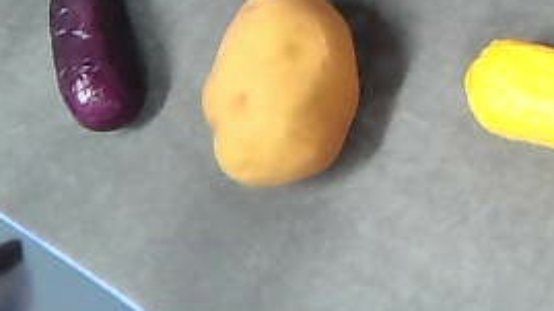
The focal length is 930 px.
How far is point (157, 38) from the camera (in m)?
0.488
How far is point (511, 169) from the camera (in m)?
0.383
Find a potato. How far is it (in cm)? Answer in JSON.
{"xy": [279, 87], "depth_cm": 37.8}
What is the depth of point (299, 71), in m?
0.381
